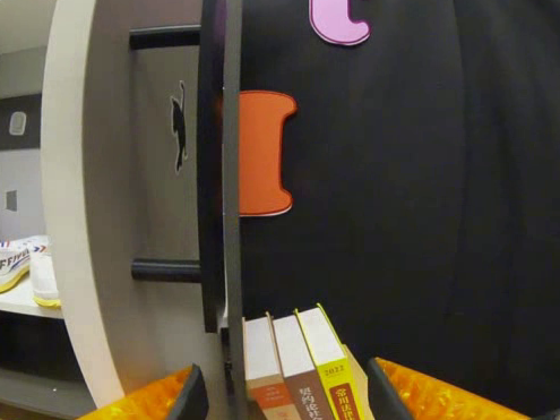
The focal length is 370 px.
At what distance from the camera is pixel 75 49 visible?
9.2 cm

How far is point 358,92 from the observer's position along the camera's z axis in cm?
78.9

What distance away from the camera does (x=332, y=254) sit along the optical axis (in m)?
0.84

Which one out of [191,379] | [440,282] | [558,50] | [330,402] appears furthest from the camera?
[440,282]

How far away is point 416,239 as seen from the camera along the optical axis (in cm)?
84.4

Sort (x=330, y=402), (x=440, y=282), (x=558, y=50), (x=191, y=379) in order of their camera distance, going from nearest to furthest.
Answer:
(x=191, y=379), (x=330, y=402), (x=558, y=50), (x=440, y=282)

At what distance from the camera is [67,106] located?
9.6 centimetres

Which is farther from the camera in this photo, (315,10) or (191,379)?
(315,10)

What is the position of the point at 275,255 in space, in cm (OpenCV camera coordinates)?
(-1.0, 11.9, 82.2)

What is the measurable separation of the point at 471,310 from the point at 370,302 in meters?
0.30

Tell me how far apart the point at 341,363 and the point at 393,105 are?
0.66 metres

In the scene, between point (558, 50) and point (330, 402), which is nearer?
point (330, 402)

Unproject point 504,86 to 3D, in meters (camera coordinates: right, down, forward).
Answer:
(0.570, -0.348, 0.734)

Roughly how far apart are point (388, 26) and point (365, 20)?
62 mm

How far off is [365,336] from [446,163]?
0.55 m

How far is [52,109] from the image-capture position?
0.314 ft

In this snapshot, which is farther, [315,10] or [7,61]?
[315,10]

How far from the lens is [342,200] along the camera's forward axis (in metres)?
0.82

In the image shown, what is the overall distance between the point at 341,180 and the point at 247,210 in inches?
8.92

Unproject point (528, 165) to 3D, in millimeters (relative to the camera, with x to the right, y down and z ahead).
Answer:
(598, -114, 709)

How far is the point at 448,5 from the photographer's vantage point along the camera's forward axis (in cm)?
76.2

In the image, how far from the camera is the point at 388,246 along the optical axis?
0.84 metres

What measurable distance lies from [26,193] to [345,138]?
27.74 inches
